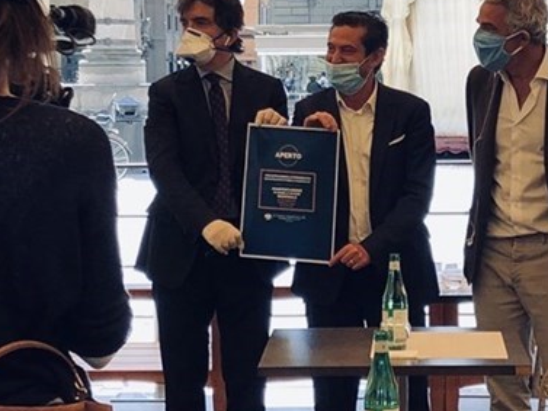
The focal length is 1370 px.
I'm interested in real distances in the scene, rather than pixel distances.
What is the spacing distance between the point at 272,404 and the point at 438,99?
3.61m

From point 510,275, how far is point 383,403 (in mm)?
1909

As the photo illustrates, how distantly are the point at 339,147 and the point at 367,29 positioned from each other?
0.42 metres

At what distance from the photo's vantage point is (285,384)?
696 cm

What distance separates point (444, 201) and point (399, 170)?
978 cm

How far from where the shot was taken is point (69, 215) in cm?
206

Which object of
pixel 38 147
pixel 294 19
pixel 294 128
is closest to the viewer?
pixel 38 147

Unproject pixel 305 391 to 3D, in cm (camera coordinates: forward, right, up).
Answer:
(685, 16, -92)

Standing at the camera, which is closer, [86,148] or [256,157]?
[86,148]

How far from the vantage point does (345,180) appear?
4508 millimetres

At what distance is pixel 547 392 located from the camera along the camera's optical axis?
422 cm

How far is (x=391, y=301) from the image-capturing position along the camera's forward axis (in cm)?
366

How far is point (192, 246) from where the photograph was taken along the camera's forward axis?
4.48 m

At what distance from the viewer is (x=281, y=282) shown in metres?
8.13

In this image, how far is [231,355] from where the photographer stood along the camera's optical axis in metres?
4.59

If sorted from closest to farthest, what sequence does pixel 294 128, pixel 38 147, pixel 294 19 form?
pixel 38 147 < pixel 294 128 < pixel 294 19

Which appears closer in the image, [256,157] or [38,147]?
[38,147]

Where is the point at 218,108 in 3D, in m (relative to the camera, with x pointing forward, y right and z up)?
(4.54, -0.18, 0.32)

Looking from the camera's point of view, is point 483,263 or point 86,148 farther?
point 483,263

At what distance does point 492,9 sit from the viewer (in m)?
4.38

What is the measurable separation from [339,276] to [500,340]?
85 centimetres

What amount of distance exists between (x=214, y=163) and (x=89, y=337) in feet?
7.92

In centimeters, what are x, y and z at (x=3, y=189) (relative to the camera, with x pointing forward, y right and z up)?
(203, -39, 2)
